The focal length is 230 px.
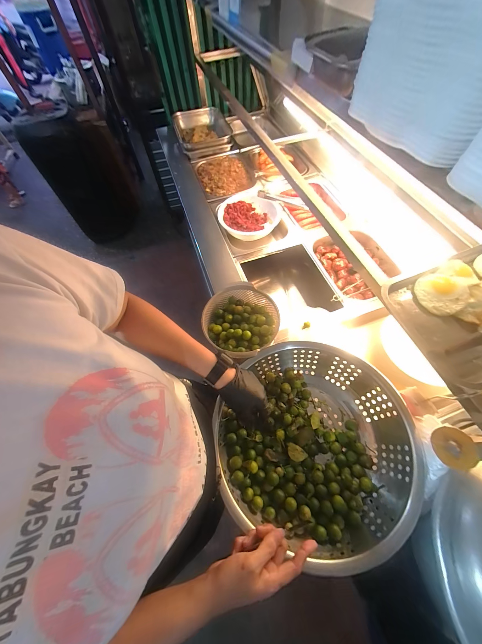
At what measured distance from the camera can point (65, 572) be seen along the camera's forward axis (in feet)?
0.564

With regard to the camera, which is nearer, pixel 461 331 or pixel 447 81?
pixel 447 81

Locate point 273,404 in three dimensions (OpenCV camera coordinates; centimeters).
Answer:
(7.2, 18.5, 52.2)

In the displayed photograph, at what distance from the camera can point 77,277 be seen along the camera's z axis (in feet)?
0.873

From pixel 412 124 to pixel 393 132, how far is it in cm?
2.5

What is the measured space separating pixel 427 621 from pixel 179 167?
1.767m

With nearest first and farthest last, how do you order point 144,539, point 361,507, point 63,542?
point 63,542 → point 144,539 → point 361,507

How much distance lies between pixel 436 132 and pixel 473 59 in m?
0.052

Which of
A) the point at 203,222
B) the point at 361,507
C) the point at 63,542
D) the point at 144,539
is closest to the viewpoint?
the point at 63,542

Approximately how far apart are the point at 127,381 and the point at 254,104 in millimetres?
1713

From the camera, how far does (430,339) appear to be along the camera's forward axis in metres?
0.376

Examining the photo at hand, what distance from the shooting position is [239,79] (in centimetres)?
119.0

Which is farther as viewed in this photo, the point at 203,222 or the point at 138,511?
the point at 203,222

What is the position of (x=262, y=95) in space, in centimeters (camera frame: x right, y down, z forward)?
(11.3, -121.4, 124.7)

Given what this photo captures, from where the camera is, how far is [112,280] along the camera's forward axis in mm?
337

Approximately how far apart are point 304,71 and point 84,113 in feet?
7.195

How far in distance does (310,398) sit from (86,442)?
470 millimetres

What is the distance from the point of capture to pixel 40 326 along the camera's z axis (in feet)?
0.630

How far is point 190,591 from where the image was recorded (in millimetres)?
312

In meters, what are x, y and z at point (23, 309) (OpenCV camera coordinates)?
(-0.173, -0.010, 0.185)

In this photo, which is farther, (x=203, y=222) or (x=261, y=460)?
(x=203, y=222)

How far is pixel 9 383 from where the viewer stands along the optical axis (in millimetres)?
165

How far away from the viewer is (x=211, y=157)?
1.161 metres
